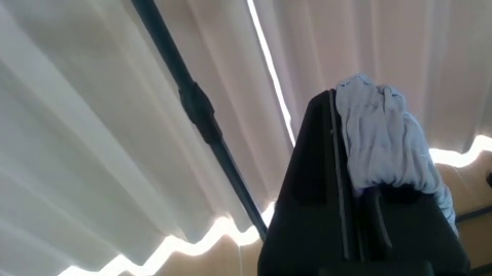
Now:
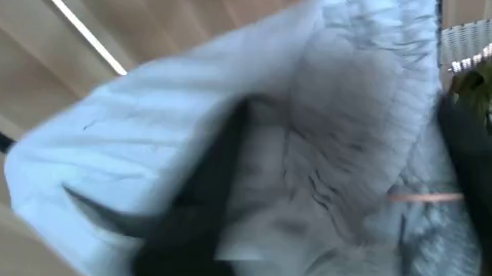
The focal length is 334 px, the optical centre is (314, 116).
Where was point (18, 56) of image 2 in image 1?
out of view
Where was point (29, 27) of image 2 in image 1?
out of view
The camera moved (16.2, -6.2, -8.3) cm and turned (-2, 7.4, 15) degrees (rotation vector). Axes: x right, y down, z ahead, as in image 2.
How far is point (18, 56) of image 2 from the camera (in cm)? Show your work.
In image 1: out of view, so can't triangulate
Estimated depth ≈ 65.8 cm
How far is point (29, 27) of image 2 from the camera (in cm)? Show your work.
In image 1: out of view, so can't triangulate
Estimated depth ≈ 64.4 cm
